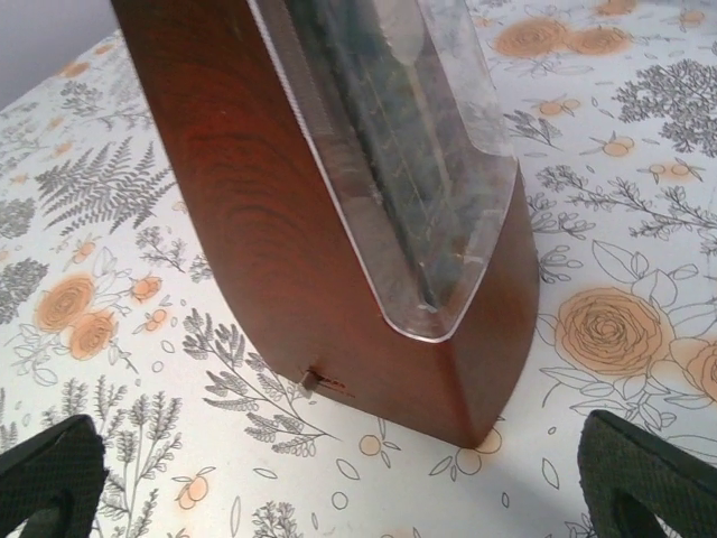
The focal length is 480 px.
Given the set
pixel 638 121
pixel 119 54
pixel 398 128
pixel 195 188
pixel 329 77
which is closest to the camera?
pixel 329 77

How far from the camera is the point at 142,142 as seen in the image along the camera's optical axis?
1.232ft

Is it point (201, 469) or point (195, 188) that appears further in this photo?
point (201, 469)

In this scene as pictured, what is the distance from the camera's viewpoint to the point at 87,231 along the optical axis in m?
0.321

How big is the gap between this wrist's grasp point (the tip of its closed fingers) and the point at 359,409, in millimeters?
103

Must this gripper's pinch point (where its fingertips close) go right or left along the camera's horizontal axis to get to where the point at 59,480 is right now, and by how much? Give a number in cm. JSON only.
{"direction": "left", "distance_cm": 4.8}

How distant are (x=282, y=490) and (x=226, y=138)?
0.135 m

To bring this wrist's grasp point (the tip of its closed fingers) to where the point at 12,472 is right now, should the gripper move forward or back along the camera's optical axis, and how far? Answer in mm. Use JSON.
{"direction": "back", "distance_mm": 27}

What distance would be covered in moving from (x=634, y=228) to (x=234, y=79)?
0.186 meters

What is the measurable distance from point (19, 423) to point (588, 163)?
1.041 ft

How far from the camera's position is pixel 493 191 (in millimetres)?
165

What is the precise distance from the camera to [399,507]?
17.0 cm

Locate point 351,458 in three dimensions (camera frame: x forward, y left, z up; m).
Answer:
(0.184, 0.003, -0.073)

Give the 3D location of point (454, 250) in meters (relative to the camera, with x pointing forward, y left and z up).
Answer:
(0.143, -0.028, 0.005)

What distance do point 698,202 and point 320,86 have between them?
19.3 cm

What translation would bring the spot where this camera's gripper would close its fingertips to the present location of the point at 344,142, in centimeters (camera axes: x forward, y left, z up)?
(1.3, 0.0, 6.3)

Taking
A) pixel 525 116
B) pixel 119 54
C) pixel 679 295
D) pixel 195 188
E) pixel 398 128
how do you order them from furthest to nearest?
1. pixel 119 54
2. pixel 525 116
3. pixel 679 295
4. pixel 195 188
5. pixel 398 128

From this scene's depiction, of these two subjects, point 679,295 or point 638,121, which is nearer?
point 679,295

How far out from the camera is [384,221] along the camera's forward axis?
0.391 ft

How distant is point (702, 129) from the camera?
23.9cm

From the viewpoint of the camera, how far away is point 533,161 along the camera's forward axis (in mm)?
254

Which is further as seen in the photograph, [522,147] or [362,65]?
[522,147]

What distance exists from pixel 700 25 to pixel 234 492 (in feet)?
1.148

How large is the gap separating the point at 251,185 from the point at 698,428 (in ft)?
0.535

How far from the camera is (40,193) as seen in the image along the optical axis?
1.212 ft

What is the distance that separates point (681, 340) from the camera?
0.181m

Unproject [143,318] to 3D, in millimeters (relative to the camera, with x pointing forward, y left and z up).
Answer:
(258, 118, -27)
